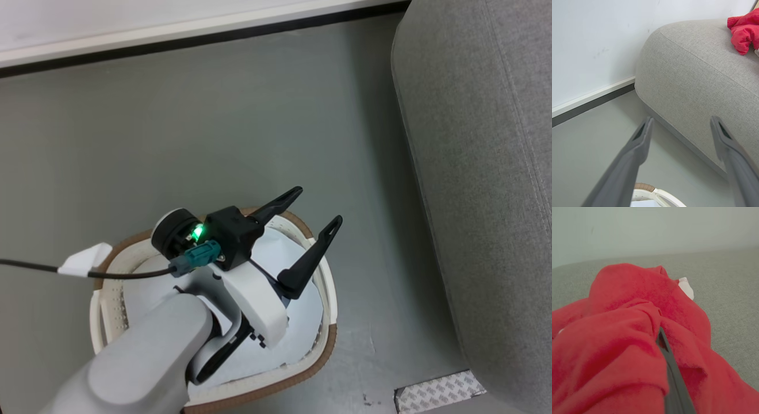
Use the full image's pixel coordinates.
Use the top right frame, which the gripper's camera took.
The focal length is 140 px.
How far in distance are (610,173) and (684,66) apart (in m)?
0.31

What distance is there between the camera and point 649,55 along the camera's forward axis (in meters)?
0.40

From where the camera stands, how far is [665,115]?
43.6 centimetres

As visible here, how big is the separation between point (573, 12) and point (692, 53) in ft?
0.94

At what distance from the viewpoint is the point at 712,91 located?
30.2 centimetres

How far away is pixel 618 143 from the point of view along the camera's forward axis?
0.49 metres

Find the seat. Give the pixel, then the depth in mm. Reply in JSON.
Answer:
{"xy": [724, 95], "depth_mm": 289}

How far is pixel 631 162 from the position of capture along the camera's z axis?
73 millimetres

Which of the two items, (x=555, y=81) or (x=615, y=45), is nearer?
(x=555, y=81)

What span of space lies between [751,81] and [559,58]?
1.521ft

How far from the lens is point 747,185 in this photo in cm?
5.1

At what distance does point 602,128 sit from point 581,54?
9.61 inches

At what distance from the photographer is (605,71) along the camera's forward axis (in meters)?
0.52

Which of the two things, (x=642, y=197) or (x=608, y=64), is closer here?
(x=642, y=197)

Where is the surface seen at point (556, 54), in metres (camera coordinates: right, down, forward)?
(-0.240, -0.119, 0.379)

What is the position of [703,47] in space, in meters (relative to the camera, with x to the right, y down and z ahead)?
(0.118, -0.136, 0.332)

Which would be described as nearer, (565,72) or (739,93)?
(739,93)

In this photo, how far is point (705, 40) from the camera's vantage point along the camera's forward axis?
34.6 cm
